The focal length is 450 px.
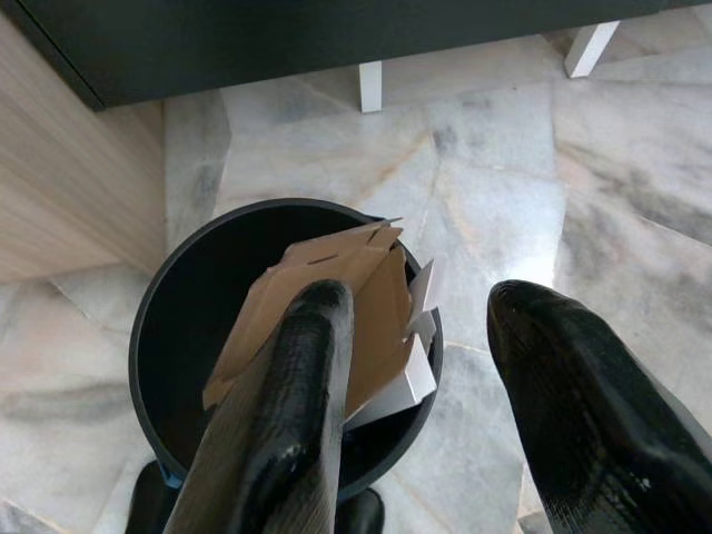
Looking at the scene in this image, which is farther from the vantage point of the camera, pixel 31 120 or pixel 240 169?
pixel 240 169

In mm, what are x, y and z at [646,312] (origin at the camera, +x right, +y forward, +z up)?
(455, 691, -83)

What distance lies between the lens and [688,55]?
2.811ft

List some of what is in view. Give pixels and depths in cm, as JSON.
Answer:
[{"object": "cardboard", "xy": [378, 266], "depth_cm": 41.7}]

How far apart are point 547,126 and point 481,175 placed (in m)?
0.164

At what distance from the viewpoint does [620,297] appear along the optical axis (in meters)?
0.701

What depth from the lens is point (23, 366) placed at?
27.47 inches

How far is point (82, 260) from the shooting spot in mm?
623

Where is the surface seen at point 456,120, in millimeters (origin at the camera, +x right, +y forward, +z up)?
(188, 821, 253)

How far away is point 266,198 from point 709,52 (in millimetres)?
880

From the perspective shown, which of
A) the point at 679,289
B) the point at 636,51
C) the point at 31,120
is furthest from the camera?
the point at 636,51

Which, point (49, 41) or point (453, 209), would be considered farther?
point (453, 209)

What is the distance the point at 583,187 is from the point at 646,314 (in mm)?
231

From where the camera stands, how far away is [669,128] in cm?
80.5

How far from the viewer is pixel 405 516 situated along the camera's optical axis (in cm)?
59.7

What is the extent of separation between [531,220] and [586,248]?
0.098 meters

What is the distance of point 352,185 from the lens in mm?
788

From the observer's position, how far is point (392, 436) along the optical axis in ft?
1.285
